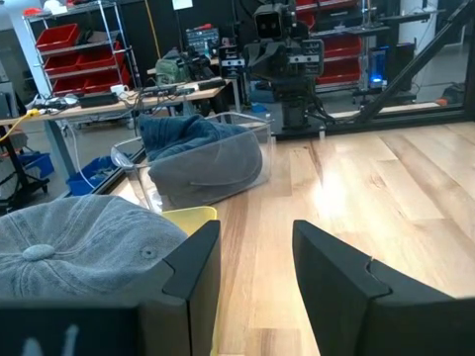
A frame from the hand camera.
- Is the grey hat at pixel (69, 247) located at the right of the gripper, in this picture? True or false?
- false
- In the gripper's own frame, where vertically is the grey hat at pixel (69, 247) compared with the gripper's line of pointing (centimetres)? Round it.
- down by 6 centimetres
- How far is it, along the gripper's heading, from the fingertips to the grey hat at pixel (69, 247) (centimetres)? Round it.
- 9 centimetres
